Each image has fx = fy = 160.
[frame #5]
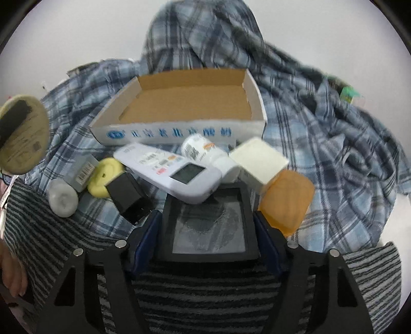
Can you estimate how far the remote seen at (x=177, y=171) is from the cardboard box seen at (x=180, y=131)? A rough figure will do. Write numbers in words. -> seven centimetres
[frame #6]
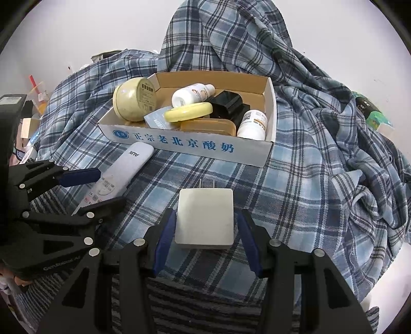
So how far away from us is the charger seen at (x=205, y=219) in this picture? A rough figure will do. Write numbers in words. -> twelve centimetres
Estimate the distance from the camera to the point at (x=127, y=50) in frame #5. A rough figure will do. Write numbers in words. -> thirty-six centimetres
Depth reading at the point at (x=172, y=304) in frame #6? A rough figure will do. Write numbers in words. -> eight centimetres
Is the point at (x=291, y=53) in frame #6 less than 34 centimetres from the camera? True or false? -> true
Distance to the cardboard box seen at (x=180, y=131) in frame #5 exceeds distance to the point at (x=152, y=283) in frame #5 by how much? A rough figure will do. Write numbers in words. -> eight centimetres
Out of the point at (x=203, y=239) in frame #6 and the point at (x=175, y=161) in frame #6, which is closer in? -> the point at (x=203, y=239) in frame #6
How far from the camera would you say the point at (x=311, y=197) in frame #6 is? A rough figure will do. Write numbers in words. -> fourteen centimetres
